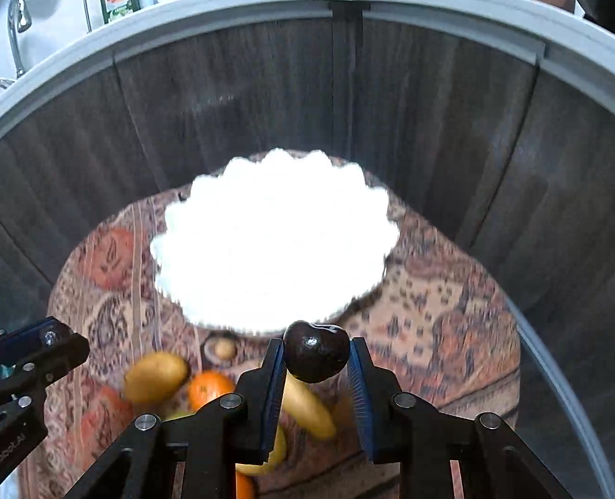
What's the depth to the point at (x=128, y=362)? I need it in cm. 27.3
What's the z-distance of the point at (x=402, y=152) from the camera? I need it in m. 0.484
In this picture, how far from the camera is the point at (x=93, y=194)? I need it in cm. 46.1
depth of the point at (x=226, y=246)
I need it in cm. 37.8
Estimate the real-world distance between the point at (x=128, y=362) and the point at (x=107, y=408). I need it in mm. 65
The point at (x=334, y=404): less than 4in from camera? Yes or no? no
